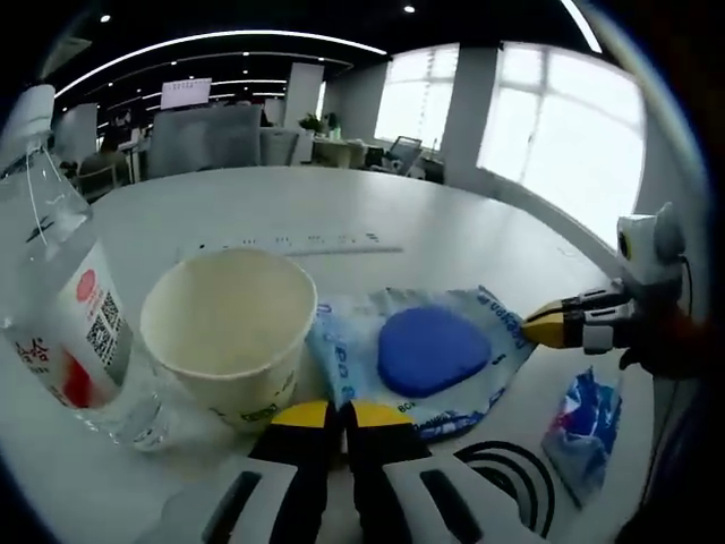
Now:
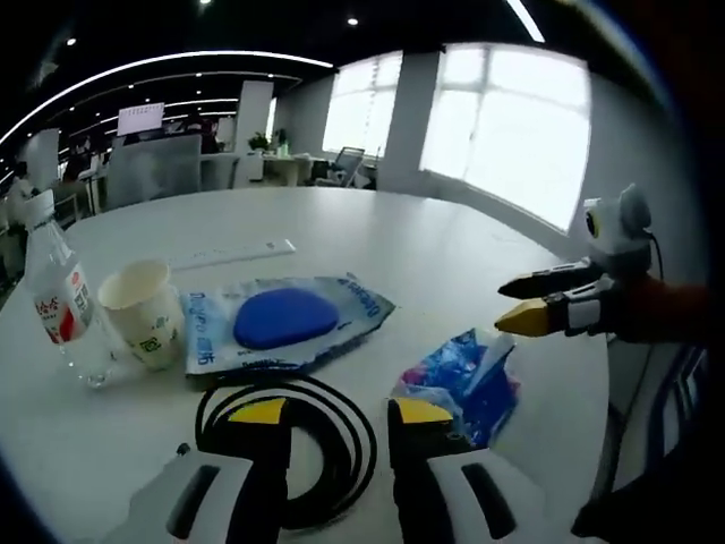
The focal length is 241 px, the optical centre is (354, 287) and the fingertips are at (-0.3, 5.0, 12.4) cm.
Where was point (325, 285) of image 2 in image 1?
[464, 303]
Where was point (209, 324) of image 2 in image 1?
[349, 361]
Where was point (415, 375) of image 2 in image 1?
[568, 421]
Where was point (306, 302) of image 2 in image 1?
[453, 326]
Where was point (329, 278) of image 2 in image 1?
[464, 293]
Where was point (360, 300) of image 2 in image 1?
[507, 327]
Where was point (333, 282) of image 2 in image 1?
[472, 300]
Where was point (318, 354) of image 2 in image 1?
[491, 401]
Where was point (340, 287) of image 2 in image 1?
[481, 307]
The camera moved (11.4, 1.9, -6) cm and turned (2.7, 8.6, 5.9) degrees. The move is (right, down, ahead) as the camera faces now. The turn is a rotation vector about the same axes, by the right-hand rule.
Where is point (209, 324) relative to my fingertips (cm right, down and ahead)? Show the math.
In image 1: (349, 361)
Lens distortion: too large to triangulate
Estimated depth: about 19.9 cm
Right of the camera: about -14.0 cm
Down from the camera: about 3.6 cm
Offset = (right, down, depth) - fingertips = (-14.0, 3.6, 19.9) - (-0.3, 5.0, 12.4) = (-13.7, -1.4, 7.5) cm
Between the fingers? no
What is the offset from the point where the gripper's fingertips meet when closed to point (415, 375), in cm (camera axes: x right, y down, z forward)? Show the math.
In image 1: (568, 421)
Lens distortion: too large to triangulate
Estimated depth: about 18.7 cm
Right of the camera: about 5.1 cm
Down from the camera: about 7.4 cm
Offset = (right, down, depth) - fingertips = (5.1, 7.4, 18.7) - (-0.3, 5.0, 12.4) = (5.4, 2.4, 6.3) cm
Between the fingers? no
